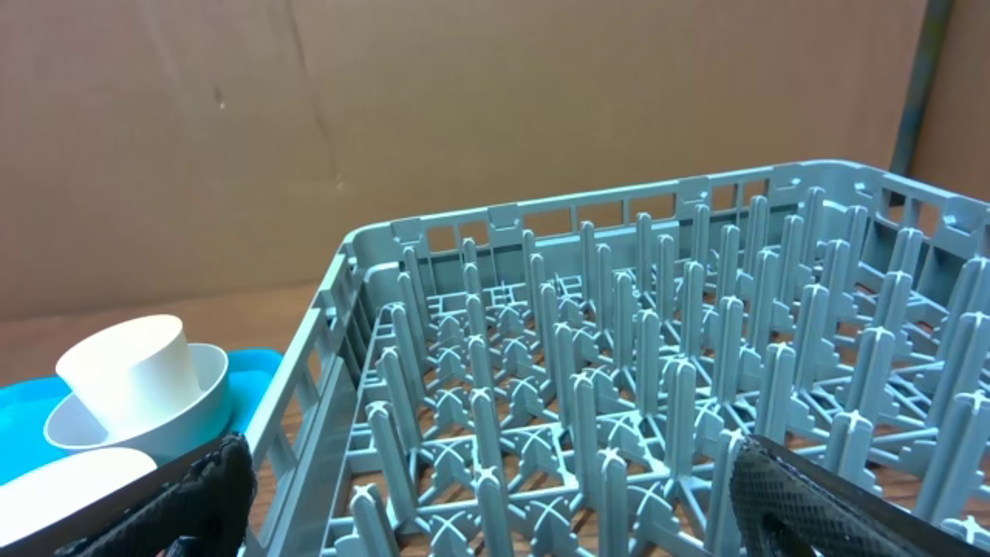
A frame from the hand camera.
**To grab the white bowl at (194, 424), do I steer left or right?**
Left

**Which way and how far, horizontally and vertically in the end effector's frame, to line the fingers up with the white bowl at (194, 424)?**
Left: 22 cm, then down: 18 cm

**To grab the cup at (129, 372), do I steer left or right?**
Left

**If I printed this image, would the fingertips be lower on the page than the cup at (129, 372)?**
Yes

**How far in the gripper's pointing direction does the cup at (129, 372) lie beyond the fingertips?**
Approx. 20 cm

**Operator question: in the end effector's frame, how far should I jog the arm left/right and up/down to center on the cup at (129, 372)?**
Left: 24 cm, then down: 13 cm

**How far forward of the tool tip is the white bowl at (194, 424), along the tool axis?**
Approx. 22 cm

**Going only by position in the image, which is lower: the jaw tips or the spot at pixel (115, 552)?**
The spot at pixel (115, 552)

